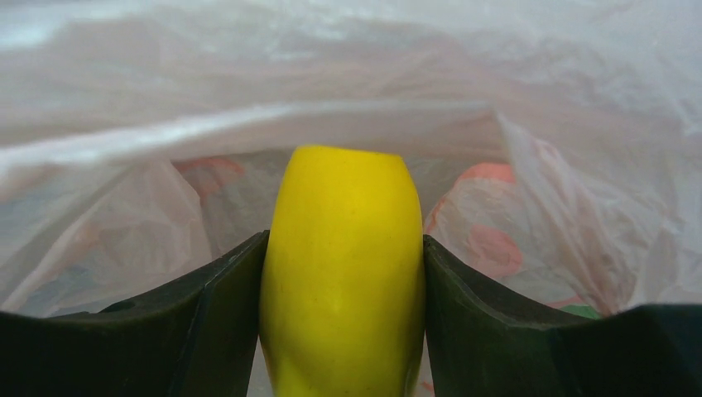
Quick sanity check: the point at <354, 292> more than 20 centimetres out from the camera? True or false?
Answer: false
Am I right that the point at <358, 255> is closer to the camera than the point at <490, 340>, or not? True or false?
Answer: false
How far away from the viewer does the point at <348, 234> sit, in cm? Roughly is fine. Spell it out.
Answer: eleven centimetres
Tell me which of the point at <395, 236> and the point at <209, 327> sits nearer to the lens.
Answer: the point at <209, 327>
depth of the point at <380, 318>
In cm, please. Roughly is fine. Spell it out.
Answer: ten centimetres
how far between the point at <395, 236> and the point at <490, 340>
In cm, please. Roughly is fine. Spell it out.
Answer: five centimetres
